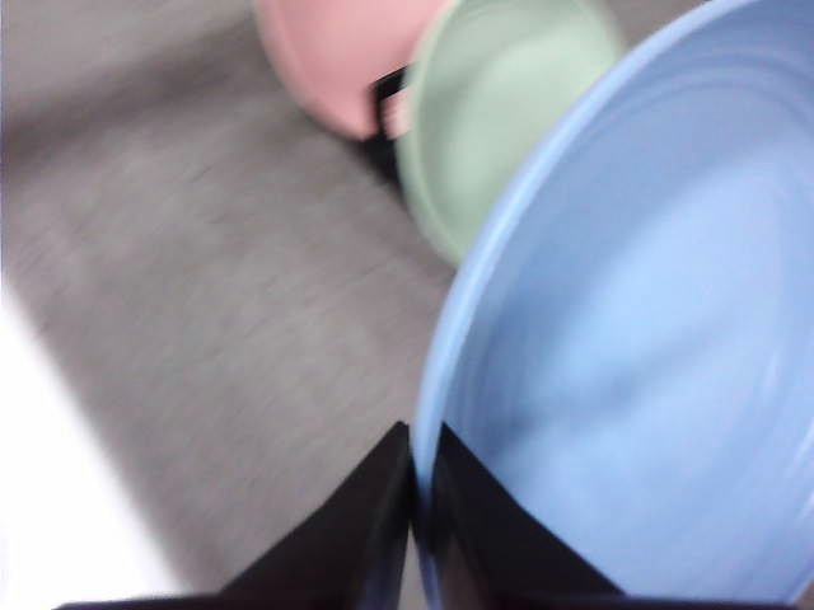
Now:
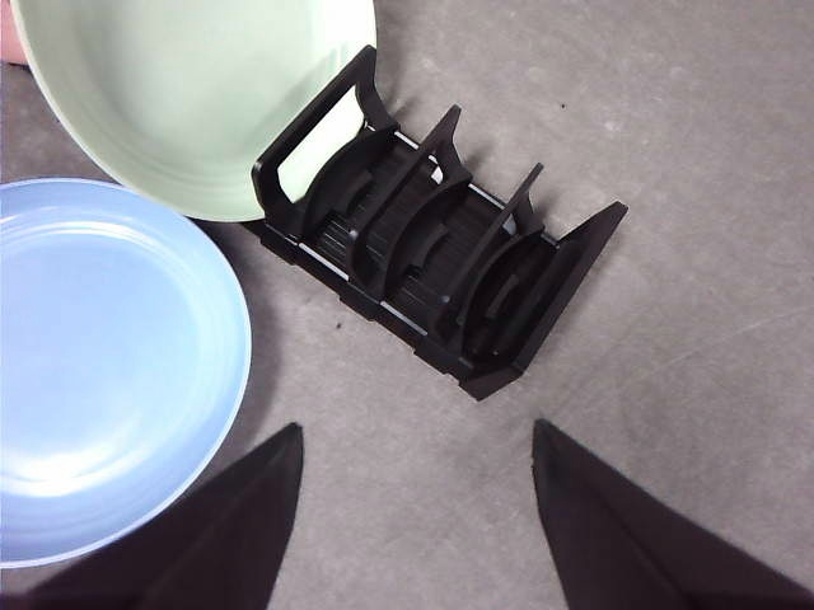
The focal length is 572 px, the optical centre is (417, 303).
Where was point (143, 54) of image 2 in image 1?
[453, 144]
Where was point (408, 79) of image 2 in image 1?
hidden
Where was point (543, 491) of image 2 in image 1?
on the gripper
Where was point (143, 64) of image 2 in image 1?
[451, 151]
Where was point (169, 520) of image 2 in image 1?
on the gripper
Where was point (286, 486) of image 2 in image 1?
on the gripper
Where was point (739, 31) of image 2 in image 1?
out of view
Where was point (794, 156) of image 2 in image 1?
out of view
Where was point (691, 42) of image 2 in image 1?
out of view
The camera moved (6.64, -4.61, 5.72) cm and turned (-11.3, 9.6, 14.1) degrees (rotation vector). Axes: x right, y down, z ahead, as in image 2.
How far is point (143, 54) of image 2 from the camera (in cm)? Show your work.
Same point in image 1: (453, 144)
Lens distortion: small
With the camera's turn undone = (453, 144) rotated by (11.3, -9.6, -14.1) degrees = (298, 20)
Shift in x = 298 - 143 = 155 px
Pixels from centre = 298 - 417 = -119 px
Depth = (focal length · move right - pixels from centre · move ahead) / shift = (572 · 6.64 - (-119) · 5.72) / 155 = (3798.08 - (-680.68)) / 155 = 4478.76 / 155 = 28.9 cm
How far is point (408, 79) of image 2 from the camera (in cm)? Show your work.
Same point in image 1: hidden, so can't triangulate
Depth ≈ 41.9 cm
